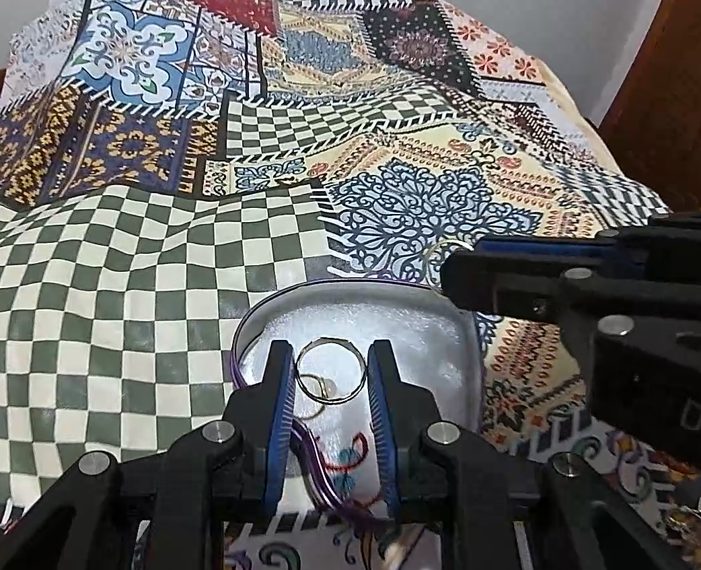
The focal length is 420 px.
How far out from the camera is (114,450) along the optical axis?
0.133 meters

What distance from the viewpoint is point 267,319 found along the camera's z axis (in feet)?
0.538

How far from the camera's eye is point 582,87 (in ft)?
5.568

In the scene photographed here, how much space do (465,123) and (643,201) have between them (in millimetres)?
191

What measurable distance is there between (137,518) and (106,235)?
16.8cm

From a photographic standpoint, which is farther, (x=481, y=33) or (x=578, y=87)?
(x=578, y=87)

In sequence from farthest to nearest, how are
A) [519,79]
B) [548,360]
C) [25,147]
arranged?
[519,79], [25,147], [548,360]

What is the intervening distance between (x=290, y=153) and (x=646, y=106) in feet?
6.673

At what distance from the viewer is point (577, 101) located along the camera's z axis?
1771 mm

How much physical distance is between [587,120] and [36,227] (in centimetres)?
241.2

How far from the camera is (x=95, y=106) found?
270 mm

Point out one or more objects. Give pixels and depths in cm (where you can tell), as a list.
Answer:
- wooden headboard [689, 39]
- silver heart-shaped tray [420, 328]: 17.2 cm
- thin gold hoop [331, 373]

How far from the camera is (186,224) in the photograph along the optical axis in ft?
0.728

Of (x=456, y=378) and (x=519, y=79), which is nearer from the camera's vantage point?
(x=456, y=378)

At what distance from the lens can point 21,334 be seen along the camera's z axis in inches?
5.51

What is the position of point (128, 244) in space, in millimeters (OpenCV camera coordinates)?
(-116, -19, 194)

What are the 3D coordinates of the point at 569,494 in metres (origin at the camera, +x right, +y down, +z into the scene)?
(0.041, 0.040, 0.063)

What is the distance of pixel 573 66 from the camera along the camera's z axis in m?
1.569
